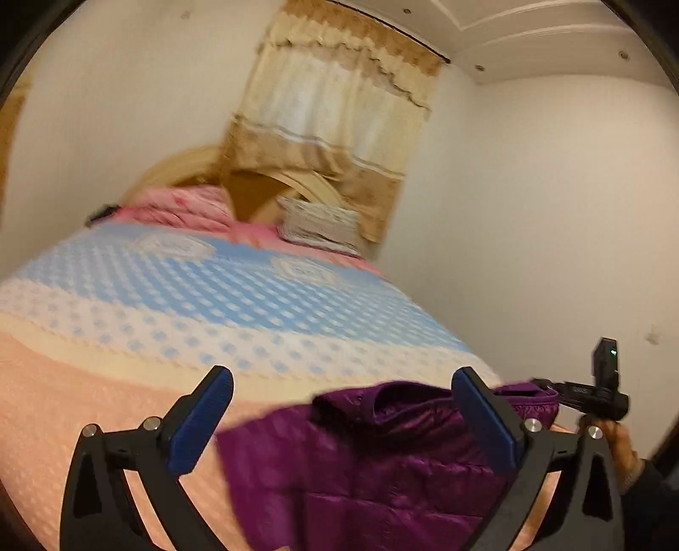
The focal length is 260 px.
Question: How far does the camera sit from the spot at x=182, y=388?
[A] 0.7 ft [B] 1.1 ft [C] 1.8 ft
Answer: [B] 1.1 ft

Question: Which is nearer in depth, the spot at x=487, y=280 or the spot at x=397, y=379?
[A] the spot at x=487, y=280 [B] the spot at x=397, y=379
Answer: [B] the spot at x=397, y=379

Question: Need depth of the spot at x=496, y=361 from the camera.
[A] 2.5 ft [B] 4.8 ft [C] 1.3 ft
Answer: [B] 4.8 ft

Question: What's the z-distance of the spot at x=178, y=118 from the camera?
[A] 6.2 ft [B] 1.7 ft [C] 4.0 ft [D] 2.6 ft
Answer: [C] 4.0 ft

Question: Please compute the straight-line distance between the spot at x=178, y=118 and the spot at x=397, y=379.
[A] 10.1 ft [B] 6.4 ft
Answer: [B] 6.4 ft

